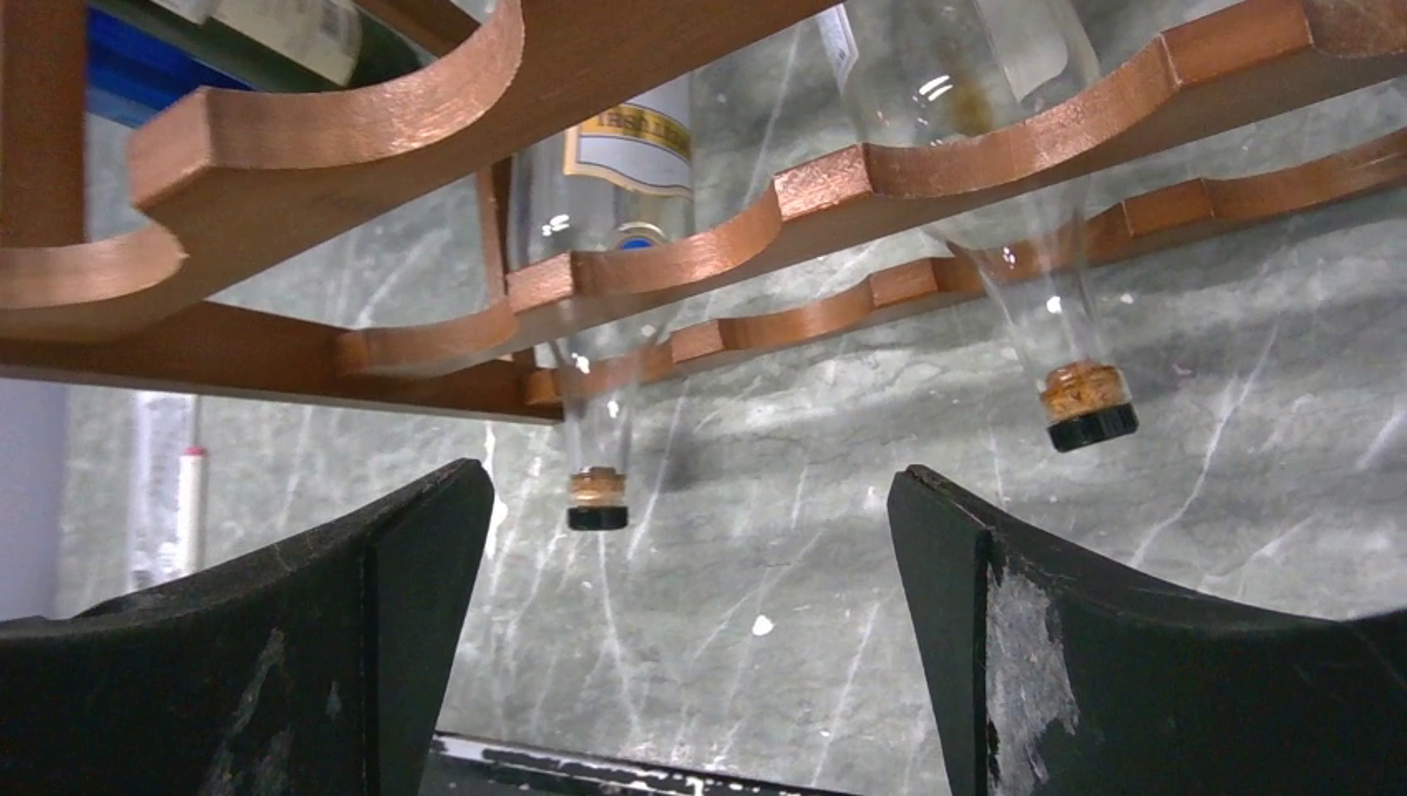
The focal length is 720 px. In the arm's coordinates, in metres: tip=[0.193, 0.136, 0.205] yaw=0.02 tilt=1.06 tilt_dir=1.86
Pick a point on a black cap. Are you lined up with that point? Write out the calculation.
Black cap: pixel (1105, 423)
Spot straight below the gripper: (892, 485)
Error right in the image ~ 0.084 m
Error up in the image ~ 0.021 m
Image right, in the arm's axes = (cos(yaw), sin(yaw)) = (cos(0.02), sin(0.02)) = (1.000, 0.020)
Image up, in the arm's axes = (-sin(yaw), cos(yaw)) = (-0.020, 1.000)
Move = error right * image right + error up * image up = 0.084 * (1.000, 0.020) + 0.021 * (-0.020, 1.000) = (0.084, 0.023) m
New position = tip + move = (0.193, 0.136) + (0.084, 0.023) = (0.277, 0.159) m
Length of the move = sqrt(0.084**2 + 0.023**2) = 0.087 m
Lined up (within 0.02 m)? 0.087 >= 0.02, so no
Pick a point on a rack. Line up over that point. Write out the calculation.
Rack: pixel (261, 169)
Spot straight below the gripper: (892, 485)
Error right in the image ~ -0.061 m
Error up in the image ~ 0.057 m
Image right, in the arm's axes = (cos(yaw), sin(yaw)) = (cos(0.02), sin(0.02)) = (1.000, 0.020)
Image up, in the arm's axes = (-sin(yaw), cos(yaw)) = (-0.020, 1.000)
Move = error right * image right + error up * image up = -0.061 * (1.000, 0.020) + 0.057 * (-0.020, 1.000) = (-0.062, 0.056) m
New position = tip + move = (0.193, 0.136) + (-0.062, 0.056) = (0.131, 0.192) m
Length of the move = sqrt((-0.062)**2 + 0.056**2) = 0.084 m
Already lined up (within 0.02 m)? 0.084 >= 0.02, so no
